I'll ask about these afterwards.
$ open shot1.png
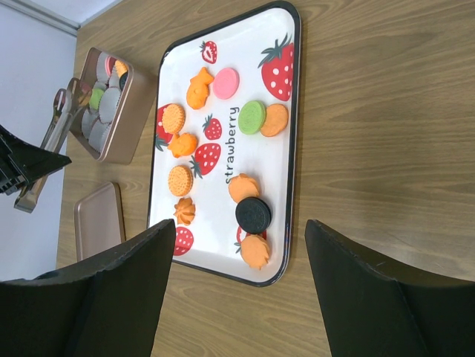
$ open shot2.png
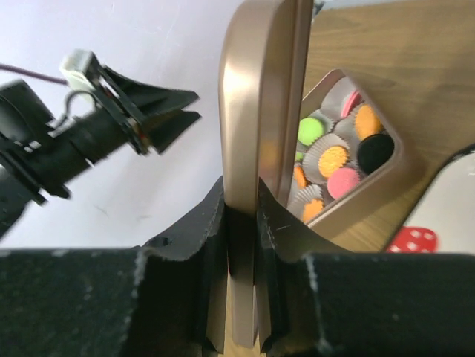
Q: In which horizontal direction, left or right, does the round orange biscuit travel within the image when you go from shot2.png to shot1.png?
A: left
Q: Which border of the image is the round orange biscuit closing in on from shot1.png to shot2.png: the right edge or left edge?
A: right edge
